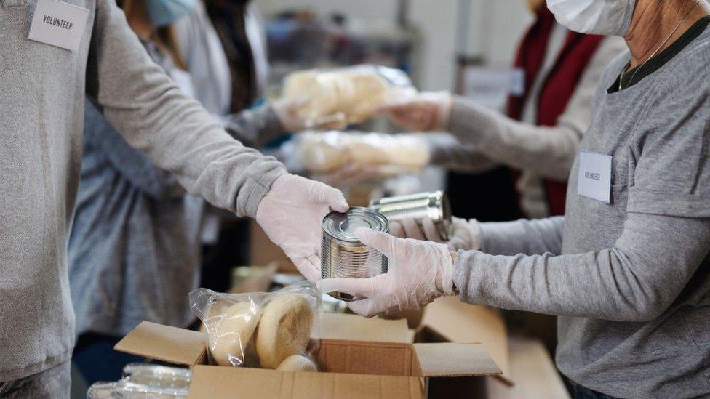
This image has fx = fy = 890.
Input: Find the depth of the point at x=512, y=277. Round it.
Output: about 106 cm
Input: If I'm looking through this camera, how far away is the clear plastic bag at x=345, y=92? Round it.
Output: about 189 cm
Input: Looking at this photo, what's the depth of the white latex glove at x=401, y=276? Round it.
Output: about 108 cm
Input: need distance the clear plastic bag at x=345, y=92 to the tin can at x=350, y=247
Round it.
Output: about 86 cm
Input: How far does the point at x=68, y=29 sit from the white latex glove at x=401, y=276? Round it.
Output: about 52 cm
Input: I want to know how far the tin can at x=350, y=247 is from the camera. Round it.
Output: about 107 cm
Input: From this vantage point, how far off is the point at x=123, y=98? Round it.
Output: about 126 cm
